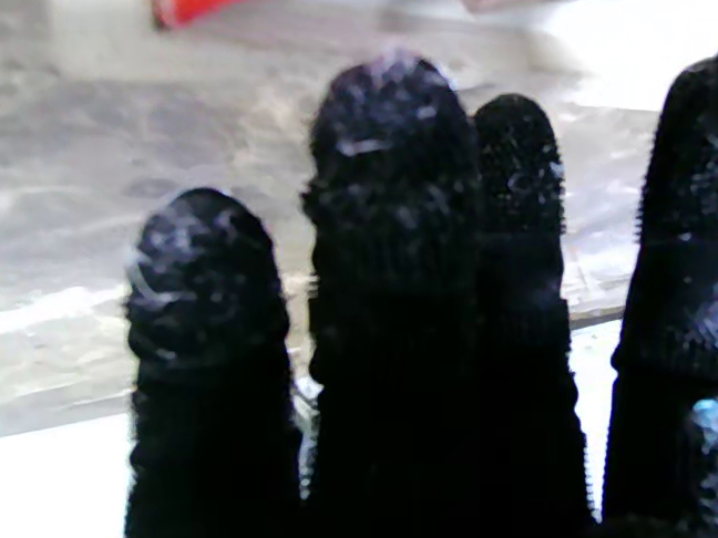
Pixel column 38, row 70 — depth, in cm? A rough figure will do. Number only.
11

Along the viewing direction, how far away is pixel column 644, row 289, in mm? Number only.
96

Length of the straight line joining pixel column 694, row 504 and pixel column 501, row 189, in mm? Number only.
58

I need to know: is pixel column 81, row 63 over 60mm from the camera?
Yes.

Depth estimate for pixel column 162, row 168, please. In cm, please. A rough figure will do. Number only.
14

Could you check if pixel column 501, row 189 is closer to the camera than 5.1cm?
No.

